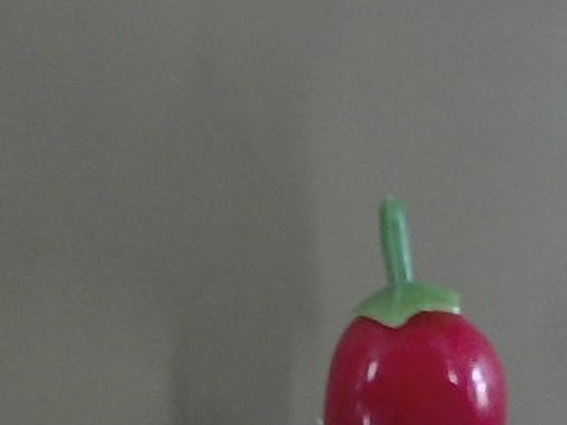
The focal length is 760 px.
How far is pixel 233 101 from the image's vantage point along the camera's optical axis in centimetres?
23.8

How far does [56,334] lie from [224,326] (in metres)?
0.05

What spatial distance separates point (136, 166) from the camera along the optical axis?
237 millimetres

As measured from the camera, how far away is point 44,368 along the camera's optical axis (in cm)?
23.4

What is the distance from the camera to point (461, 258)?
23.4 cm

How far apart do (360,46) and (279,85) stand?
0.03m

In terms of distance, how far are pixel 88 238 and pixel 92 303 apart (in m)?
0.02

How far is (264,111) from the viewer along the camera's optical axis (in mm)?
237

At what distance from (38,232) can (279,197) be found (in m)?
0.07

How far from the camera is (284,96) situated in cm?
23.7

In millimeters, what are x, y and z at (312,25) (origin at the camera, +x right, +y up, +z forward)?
(9, 60, 239)

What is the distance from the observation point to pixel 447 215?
235 millimetres

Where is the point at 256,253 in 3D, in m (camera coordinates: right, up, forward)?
(-0.008, -0.012, 0.234)

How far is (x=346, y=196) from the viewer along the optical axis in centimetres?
23.5

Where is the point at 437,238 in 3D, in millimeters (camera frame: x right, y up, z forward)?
(48, -8, 234)

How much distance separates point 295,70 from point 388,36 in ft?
0.10

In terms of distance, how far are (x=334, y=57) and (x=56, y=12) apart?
8.8 cm

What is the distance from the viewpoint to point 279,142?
0.24 metres
